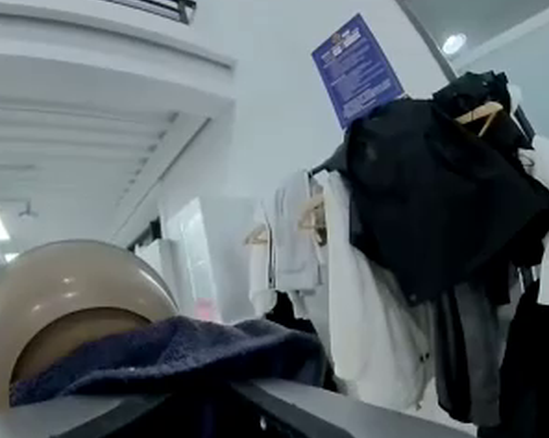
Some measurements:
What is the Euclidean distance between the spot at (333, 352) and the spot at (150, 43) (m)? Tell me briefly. roughly 1.8 meters
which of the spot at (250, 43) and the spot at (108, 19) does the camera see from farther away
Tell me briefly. The spot at (250, 43) is farther.
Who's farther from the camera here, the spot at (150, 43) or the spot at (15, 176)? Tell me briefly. Farther: the spot at (15, 176)
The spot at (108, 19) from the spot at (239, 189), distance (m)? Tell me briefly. About 1.2 meters apart.
